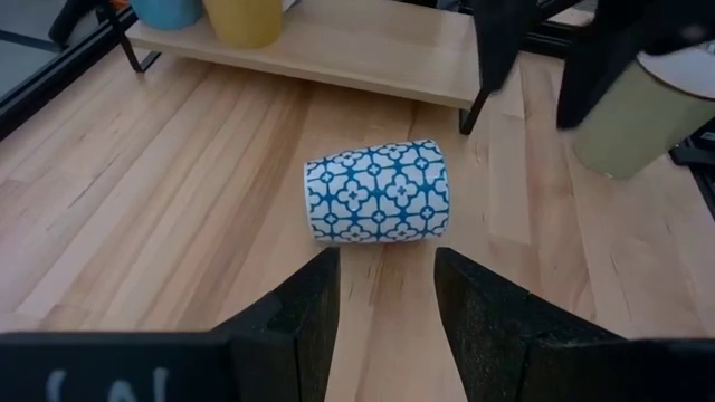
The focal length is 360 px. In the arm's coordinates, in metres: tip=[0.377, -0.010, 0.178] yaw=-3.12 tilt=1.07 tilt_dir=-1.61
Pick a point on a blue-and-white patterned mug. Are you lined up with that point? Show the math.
Blue-and-white patterned mug: at (378, 192)
Where the gripper would land if lowered straight down: below the picture
Error right in the picture: about 0.014 m
Error up in the picture: about 0.124 m
Picture right, in the arm's axes = (cos(yaw), sin(yaw)) = (cos(-3.12), sin(-3.12)) = (-1.000, -0.022)
Picture up, in the arm's axes = (-sin(yaw), cos(yaw)) = (0.022, -1.000)
Move = error right * picture right + error up * picture up = 0.014 * (-1.000, -0.022) + 0.124 * (0.022, -1.000) = (-0.011, -0.124) m
Target = tip + move = (0.377, -0.010) + (-0.011, -0.124) = (0.366, -0.134) m
Length of the move = sqrt((-0.011)^2 + (-0.124)^2) = 0.124 m
Lined up (within 0.02 m)? 0.124 >= 0.02, so no
